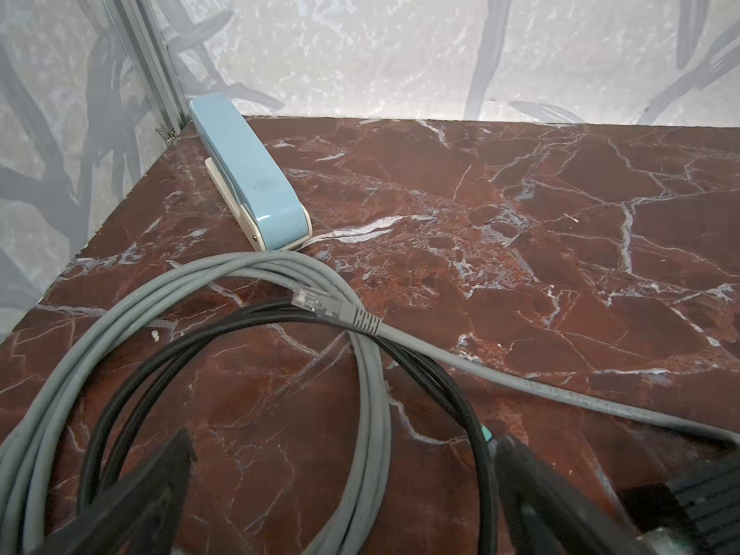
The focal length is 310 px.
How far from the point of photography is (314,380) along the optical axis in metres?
0.18

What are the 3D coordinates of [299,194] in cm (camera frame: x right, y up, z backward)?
(-6.6, 7.1, -28.2)

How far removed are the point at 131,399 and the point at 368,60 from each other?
0.39 meters

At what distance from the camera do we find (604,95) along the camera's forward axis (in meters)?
0.39

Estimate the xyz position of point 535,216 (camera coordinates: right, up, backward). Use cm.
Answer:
(13.6, 4.7, -27.4)

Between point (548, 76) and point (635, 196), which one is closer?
point (635, 196)

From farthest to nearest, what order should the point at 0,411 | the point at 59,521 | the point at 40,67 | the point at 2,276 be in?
the point at 40,67 > the point at 2,276 > the point at 0,411 > the point at 59,521

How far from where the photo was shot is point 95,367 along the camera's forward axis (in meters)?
0.17

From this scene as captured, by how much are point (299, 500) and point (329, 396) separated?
0.154 feet

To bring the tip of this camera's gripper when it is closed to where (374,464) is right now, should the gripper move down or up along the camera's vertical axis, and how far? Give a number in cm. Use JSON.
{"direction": "down", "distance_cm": 2.8}

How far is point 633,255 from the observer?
25.0 cm

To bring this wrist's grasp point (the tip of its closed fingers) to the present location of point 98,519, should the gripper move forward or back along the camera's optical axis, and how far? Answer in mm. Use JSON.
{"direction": "back", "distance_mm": 35}

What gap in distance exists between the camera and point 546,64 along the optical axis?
1.223 feet

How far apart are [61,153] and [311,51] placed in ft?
0.92

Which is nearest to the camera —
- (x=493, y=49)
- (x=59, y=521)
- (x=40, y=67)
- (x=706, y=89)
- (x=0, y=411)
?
(x=59, y=521)

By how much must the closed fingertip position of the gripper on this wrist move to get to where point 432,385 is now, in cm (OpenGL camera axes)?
(4.1, -0.1, -6.9)

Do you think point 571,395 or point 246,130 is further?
point 246,130

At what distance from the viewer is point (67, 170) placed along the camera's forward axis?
0.27 m

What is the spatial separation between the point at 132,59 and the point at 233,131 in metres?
0.25

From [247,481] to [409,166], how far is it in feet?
0.90

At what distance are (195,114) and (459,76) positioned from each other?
0.30m

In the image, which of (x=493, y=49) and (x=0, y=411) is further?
(x=493, y=49)

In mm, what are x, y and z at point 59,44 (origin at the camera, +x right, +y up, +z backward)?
(-287, 202, -260)

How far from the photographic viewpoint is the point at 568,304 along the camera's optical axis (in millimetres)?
220

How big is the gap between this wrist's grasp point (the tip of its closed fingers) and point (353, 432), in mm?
73

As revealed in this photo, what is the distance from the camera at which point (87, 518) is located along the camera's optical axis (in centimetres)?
5.9

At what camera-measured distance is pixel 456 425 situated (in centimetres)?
16.8
